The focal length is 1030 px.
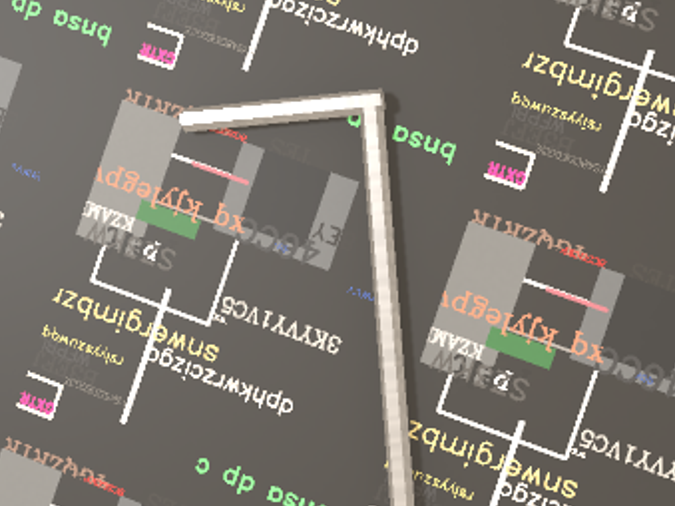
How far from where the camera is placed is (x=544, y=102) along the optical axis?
0.131 meters

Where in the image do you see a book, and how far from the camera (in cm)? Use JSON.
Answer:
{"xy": [582, 152], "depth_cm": 13.0}

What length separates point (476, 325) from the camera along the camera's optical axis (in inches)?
5.26

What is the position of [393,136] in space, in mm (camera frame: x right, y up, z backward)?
(7, 15, -136)

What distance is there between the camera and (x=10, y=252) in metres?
0.148

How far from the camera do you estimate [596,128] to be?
0.130 meters

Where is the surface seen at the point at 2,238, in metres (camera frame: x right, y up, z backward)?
(-0.046, 0.002, -0.148)

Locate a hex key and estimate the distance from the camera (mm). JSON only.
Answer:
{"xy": [385, 317], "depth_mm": 133}

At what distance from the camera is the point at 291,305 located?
0.139 m

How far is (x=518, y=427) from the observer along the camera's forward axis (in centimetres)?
13.2

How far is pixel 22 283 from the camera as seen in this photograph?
0.148 m

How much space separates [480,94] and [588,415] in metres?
0.044

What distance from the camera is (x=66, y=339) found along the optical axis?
146mm
